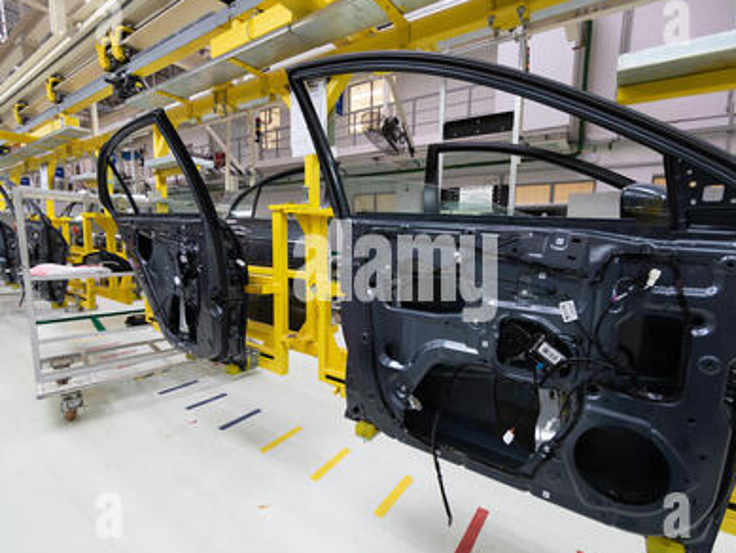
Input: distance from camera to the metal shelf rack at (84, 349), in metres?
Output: The depth is 2.335 m.
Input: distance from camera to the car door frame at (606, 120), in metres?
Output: The depth is 0.769 m.
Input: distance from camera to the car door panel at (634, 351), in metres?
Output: The depth is 0.832 m.
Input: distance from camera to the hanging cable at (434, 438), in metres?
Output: The depth is 1.032 m.
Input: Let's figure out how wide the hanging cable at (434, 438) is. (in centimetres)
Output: Just about 1.0 cm.
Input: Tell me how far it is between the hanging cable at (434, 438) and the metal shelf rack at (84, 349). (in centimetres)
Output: approx 232.8 cm
